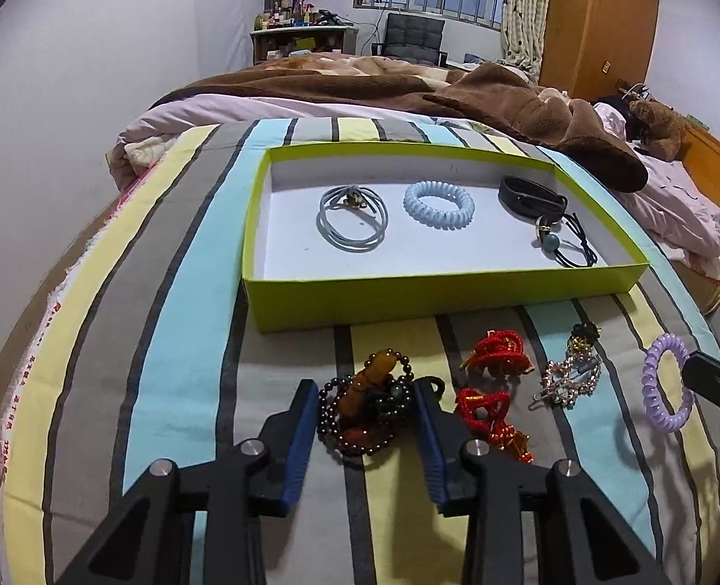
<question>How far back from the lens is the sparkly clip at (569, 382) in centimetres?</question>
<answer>Approximately 13.1 cm</answer>
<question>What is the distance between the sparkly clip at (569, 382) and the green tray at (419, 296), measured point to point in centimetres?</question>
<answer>Approximately 9.3 cm</answer>
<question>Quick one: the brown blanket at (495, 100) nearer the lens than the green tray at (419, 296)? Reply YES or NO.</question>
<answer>NO</answer>
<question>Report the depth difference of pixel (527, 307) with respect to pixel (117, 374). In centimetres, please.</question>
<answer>Approximately 4.9 cm</answer>
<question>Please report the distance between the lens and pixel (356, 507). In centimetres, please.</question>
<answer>Approximately 9.5 cm</answer>
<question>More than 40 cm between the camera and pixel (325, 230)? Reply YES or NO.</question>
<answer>NO</answer>
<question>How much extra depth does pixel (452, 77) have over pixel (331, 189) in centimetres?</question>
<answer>Approximately 51.4 cm</answer>
